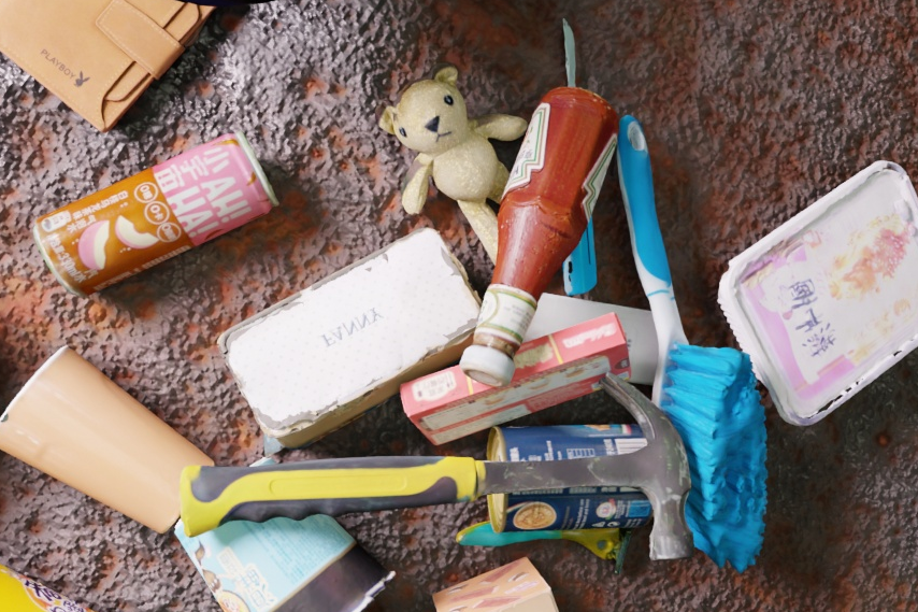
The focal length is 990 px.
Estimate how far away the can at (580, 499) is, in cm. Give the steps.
Edge pixels: (487, 509), (650, 503)
True span ≈ 11.6 cm
Apparent span = √((650 - 487)² + (509 - 503)²) = 163 px
Distance from the camera = focal length × true span / apparent span = 990 × 11.6 / 163 = 70.5 cm
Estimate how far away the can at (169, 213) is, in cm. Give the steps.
Edge pixels: (45, 264), (261, 167)
True span ≈ 15.6 cm
Apparent span = √((261 - 45)² + (264 - 167)²) = 237 px
Distance from the camera = focal length × true span / apparent span = 990 × 15.6 / 237 = 65.2 cm
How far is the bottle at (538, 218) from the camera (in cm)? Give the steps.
Edge pixels: (587, 89), (485, 383)
True span ≈ 20.4 cm
Apparent span = √((587 - 485)² + (383 - 89)²) = 311 px
Distance from the camera = focal length × true span / apparent span = 990 × 20.4 / 311 = 64.9 cm
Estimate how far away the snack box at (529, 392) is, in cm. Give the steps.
Edge pixels: (408, 418), (627, 344)
True span ≈ 15.9 cm
Apparent span = √((627 - 408)² + (418 - 344)²) = 231 px
Distance from the camera = focal length × true span / apparent span = 990 × 15.9 / 231 = 68.1 cm
